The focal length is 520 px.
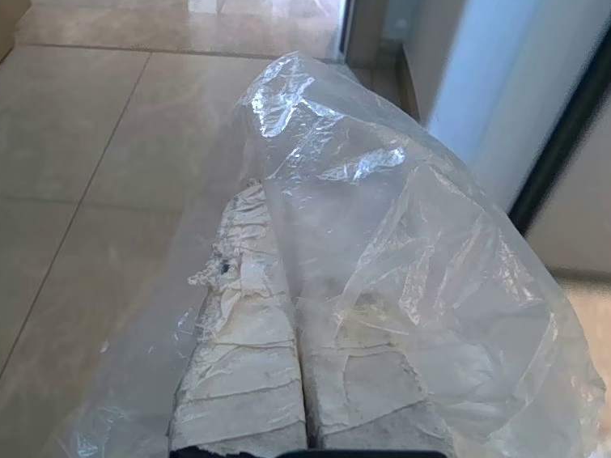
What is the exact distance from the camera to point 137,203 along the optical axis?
1.032 metres

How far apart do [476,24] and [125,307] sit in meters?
0.749

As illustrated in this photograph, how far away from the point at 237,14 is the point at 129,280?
41.02 inches

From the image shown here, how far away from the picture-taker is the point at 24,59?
1.363 m

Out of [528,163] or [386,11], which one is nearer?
[528,163]

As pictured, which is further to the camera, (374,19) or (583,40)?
(374,19)

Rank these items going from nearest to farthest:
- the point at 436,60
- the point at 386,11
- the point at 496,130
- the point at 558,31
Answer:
the point at 558,31 → the point at 496,130 → the point at 436,60 → the point at 386,11

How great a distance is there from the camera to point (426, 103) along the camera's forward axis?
3.733 ft

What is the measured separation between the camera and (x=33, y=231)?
37.65 inches

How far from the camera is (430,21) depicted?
1.165 metres

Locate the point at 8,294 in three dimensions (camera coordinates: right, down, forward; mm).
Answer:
(-522, 115, 857)

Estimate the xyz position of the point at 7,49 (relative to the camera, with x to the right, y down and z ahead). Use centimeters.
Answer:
(-83.2, -50.3, 136.3)

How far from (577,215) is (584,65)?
247 millimetres

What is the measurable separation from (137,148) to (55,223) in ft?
0.870

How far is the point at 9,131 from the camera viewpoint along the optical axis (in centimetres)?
115.4

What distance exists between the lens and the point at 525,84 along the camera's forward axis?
0.766 m

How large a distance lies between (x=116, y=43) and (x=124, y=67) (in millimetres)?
133

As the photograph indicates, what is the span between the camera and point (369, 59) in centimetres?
143.9

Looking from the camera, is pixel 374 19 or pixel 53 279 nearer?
pixel 53 279

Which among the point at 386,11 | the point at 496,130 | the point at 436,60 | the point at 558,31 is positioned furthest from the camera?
the point at 386,11

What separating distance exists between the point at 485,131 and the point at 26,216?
33.32 inches

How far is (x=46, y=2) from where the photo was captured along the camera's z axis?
5.257 ft

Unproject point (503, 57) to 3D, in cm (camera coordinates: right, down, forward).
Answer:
(27.4, -24.1, 77.5)
